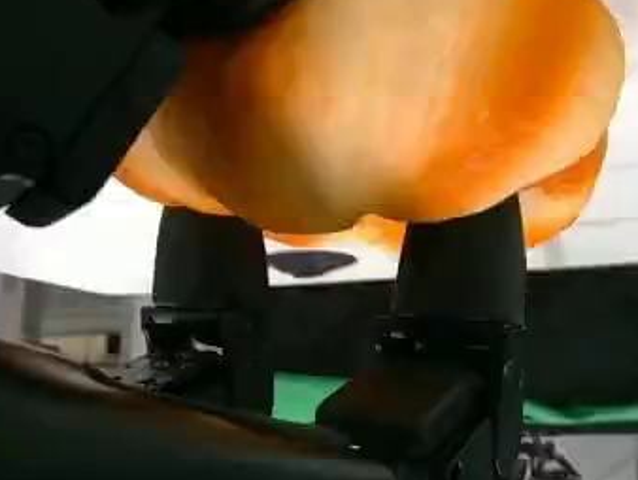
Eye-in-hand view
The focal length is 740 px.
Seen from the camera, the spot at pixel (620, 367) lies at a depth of 73 cm.
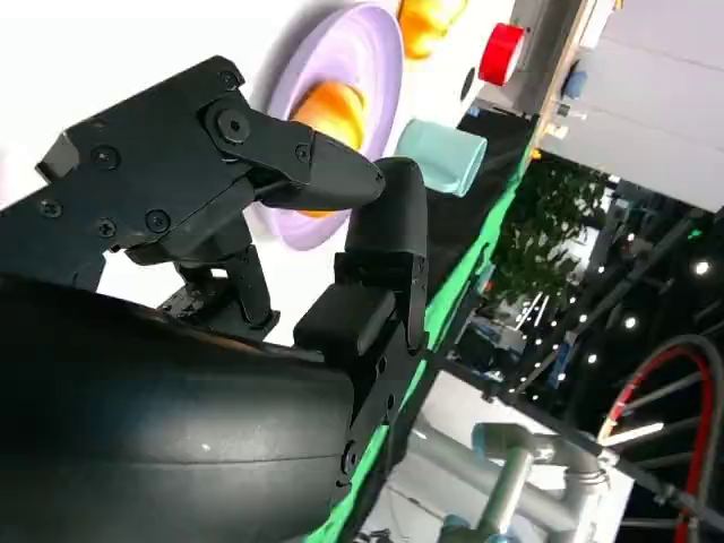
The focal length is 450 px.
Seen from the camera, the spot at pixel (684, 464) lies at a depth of 391 cm.
